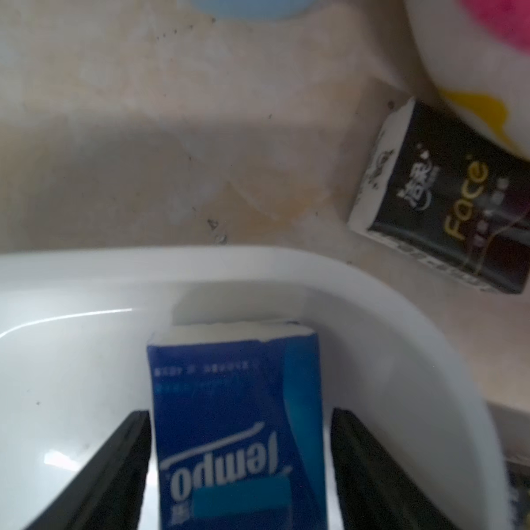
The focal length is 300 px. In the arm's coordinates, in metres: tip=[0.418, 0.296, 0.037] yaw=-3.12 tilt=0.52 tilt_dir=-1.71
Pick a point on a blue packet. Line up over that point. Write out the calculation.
Blue packet: pixel (244, 444)
Spot straight below the gripper: (230, 429)
Gap right in the picture ~ 0.001 m
Gap up in the picture ~ 0.004 m
Picture right, in the arm's axes = (cos(yaw), sin(yaw)) = (cos(-3.12), sin(-3.12)) = (-1.000, -0.022)
Picture up, in the arm's axes = (-sin(yaw), cos(yaw)) = (0.022, -1.000)
Move = gap right * picture right + gap up * picture up = 0.001 * (-1.000, -0.022) + 0.004 * (0.022, -1.000) = (-0.001, -0.004) m
Goal = tip + move = (0.418, 0.296) + (-0.001, -0.004) = (0.417, 0.292) m
Length of the move = sqrt((-0.001)**2 + (-0.004)**2) = 0.004 m
Lined up before moving (within 0.02 m)? 0.004 < 0.02, so yes
